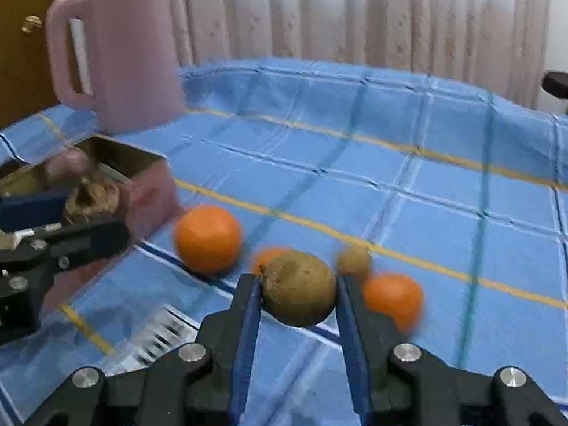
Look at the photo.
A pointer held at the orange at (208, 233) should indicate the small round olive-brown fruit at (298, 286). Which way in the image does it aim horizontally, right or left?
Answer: right
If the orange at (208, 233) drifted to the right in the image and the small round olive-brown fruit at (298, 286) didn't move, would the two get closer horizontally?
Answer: yes
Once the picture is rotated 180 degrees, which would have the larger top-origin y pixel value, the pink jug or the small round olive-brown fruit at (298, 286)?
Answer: the pink jug
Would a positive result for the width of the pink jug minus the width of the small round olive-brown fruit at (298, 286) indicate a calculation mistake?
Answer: no
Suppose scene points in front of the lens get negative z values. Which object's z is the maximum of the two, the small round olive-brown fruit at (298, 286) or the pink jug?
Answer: the small round olive-brown fruit
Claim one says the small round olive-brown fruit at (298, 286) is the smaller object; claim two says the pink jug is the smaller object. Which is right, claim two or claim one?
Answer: claim one
